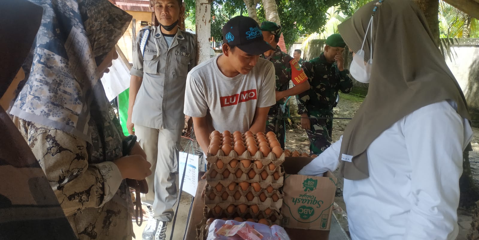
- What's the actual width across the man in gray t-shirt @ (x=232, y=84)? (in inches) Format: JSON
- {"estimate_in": 18.4}
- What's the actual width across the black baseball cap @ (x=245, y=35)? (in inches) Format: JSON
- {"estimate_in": 5.9}
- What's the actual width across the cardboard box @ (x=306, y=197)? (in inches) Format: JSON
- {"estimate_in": 10.7}
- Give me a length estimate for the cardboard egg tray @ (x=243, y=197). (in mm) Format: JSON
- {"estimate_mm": 288}
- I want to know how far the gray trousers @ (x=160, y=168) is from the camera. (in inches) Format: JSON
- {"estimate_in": 92.7}
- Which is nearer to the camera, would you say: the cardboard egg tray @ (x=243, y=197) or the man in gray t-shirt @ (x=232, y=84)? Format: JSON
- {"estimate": "cardboard egg tray"}
